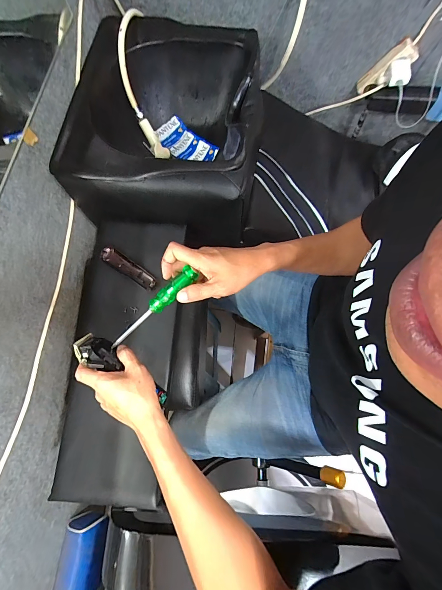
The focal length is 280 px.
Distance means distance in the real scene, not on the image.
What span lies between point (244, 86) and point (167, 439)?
0.743 metres

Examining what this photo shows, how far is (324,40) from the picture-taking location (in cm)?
77.4

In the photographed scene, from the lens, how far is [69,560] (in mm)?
757

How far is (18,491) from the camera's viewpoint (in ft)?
1.926

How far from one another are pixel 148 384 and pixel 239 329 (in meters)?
0.879

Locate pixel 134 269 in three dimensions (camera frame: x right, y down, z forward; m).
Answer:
(-0.196, -0.058, 0.639)

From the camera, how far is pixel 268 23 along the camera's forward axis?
0.777 m

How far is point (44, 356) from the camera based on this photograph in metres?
0.618

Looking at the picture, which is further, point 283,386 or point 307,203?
point 307,203

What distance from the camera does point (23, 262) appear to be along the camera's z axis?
550 mm

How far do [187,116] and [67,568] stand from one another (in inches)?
50.37

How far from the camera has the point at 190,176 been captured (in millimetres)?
582

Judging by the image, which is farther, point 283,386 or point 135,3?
point 135,3

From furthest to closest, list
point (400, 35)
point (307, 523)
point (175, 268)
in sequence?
point (400, 35) > point (307, 523) > point (175, 268)

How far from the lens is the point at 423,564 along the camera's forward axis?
207 millimetres

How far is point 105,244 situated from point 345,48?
0.847 meters

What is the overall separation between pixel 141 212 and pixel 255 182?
11.95 inches

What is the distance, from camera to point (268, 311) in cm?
69.7

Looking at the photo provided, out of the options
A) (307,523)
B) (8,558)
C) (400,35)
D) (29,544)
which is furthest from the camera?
(400,35)

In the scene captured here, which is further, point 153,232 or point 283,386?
point 153,232

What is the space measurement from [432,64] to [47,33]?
3.416ft

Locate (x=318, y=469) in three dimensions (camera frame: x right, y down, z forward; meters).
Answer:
(0.193, 0.347, 0.564)

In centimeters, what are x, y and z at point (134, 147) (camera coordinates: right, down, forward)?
(-22.6, -38.5, 74.3)
